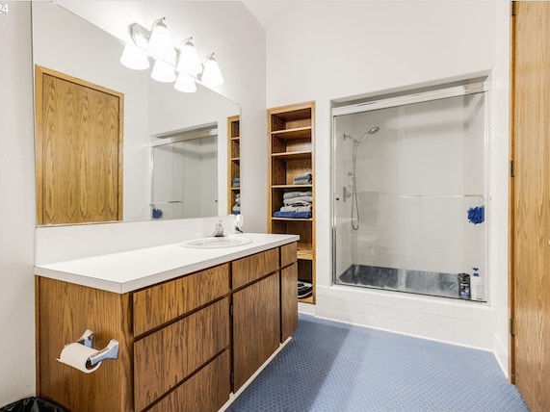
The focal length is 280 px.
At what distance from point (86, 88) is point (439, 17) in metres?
2.51

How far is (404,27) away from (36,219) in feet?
9.21

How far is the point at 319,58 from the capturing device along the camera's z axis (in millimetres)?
2640

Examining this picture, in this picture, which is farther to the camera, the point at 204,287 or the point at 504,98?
the point at 504,98

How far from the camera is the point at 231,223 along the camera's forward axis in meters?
2.38

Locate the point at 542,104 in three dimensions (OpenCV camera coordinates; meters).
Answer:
(1.25, -0.47, 1.31)

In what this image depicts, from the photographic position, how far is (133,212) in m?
1.55

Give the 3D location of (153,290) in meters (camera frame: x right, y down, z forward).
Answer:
(-0.44, 0.31, 1.01)

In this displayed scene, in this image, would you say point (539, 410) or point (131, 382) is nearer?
point (131, 382)

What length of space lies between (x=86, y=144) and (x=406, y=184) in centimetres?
260

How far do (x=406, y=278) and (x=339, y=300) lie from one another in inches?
26.7

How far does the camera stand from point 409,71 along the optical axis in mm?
2281

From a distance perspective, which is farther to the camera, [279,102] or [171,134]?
[279,102]

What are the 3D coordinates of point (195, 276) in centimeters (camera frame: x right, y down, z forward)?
(-34, 30, 118)

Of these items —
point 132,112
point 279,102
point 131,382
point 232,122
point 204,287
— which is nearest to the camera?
point 131,382

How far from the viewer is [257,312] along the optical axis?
164 centimetres

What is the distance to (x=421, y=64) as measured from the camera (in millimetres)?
2239

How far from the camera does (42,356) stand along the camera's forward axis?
115 centimetres

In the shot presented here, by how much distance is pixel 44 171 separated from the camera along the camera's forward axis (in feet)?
3.87

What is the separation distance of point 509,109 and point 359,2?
158 centimetres

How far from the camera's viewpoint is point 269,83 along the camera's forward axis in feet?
9.48

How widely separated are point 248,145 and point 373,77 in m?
1.24

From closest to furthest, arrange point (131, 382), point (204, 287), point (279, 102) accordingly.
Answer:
point (131, 382)
point (204, 287)
point (279, 102)
